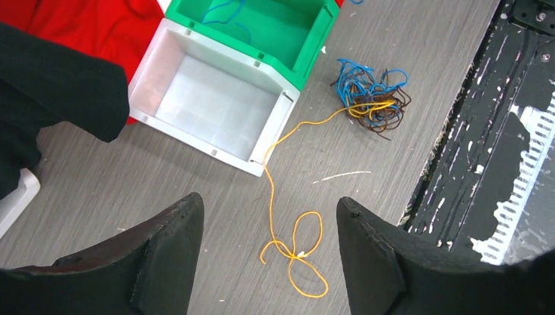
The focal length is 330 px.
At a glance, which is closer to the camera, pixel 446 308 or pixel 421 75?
pixel 446 308

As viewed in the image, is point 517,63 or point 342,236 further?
point 517,63

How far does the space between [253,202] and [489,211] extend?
313mm

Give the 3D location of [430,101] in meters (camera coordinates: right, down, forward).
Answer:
(0.209, -0.076, 0.446)

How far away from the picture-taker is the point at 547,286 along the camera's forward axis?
0.038 metres

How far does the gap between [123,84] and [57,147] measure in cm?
21.4

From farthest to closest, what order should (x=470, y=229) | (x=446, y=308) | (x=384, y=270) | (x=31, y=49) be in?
(x=470, y=229)
(x=31, y=49)
(x=384, y=270)
(x=446, y=308)

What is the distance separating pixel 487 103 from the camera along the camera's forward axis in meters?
0.444

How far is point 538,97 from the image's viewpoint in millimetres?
441

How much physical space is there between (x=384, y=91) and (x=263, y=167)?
0.178 meters

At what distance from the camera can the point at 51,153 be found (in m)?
0.446

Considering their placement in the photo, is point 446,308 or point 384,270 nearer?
point 446,308

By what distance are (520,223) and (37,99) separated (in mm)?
544

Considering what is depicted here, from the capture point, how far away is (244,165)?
386 millimetres

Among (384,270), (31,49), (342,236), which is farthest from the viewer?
(31,49)

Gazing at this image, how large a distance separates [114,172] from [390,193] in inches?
14.87

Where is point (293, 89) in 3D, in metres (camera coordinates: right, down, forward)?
(0.020, -0.084, 0.406)

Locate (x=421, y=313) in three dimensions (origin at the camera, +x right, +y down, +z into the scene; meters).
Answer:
(0.028, 0.030, 0.063)

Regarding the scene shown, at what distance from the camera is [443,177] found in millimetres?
438

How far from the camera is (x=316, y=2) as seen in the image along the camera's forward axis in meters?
0.414

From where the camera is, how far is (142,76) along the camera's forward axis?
372 mm

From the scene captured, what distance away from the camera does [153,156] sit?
44.4 centimetres

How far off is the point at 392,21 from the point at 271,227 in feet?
1.077
